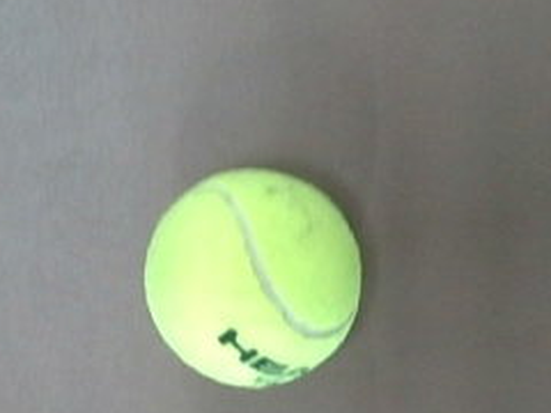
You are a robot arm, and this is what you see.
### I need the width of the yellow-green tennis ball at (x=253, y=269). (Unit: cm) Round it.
6 cm

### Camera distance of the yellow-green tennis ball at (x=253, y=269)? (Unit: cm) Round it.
24 cm

